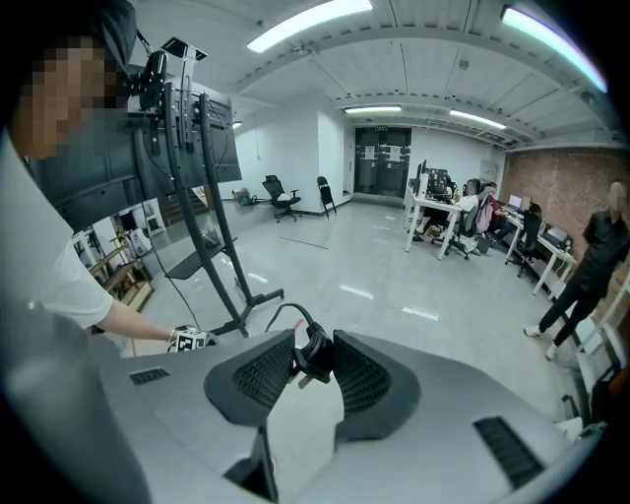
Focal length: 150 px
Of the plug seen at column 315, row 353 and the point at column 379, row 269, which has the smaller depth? The plug seen at column 315, row 353, by the look of it.
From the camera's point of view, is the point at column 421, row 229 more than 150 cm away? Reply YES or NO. YES
